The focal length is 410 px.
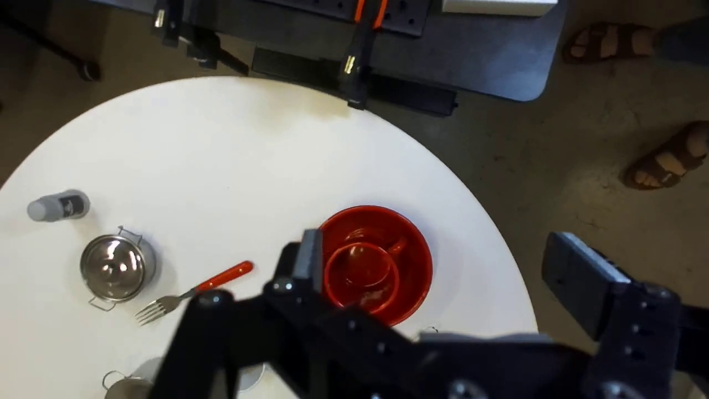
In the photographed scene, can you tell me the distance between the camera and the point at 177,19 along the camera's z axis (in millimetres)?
432

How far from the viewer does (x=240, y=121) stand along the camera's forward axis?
572 millimetres

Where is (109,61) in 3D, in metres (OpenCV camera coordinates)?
(-0.852, -0.482, 1.404)

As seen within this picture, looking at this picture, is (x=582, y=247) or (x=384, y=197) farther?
(x=384, y=197)

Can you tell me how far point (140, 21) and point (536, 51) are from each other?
1.398 m

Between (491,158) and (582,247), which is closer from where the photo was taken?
(582,247)

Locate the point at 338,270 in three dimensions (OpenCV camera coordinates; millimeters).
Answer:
(-25, 94, 555)

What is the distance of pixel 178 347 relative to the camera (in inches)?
3.51

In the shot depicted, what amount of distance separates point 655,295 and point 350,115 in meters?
0.474

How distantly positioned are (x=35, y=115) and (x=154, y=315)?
128.0 centimetres

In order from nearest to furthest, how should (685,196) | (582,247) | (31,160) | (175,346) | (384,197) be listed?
(175,346) < (582,247) < (384,197) < (31,160) < (685,196)

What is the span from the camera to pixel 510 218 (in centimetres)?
131.3

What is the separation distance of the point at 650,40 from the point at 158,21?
1268 millimetres

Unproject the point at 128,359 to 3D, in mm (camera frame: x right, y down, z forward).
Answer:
(-353, 245, 632)

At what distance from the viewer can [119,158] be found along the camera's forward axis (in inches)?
23.37

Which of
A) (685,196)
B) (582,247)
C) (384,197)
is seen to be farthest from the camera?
(685,196)

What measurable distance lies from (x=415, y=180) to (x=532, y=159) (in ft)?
2.882

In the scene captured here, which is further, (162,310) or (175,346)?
(162,310)

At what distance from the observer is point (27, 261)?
2.057ft

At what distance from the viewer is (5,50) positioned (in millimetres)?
1432

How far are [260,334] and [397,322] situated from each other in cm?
44.2

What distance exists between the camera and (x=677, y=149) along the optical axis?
1.157m

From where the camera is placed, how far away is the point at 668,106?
48.32 inches
